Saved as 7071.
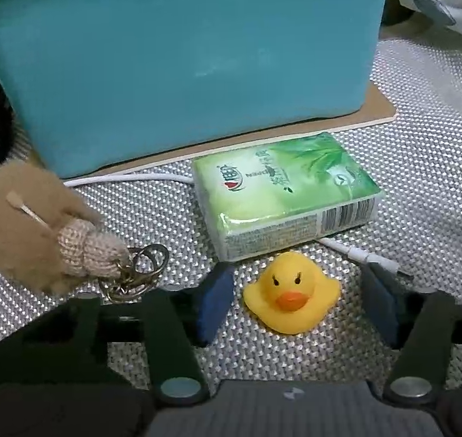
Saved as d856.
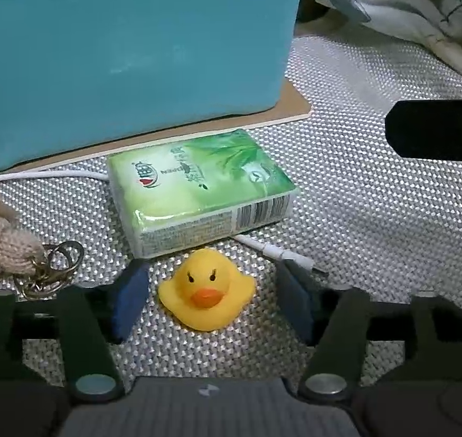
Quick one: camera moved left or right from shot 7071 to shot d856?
right
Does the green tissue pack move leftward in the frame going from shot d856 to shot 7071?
no
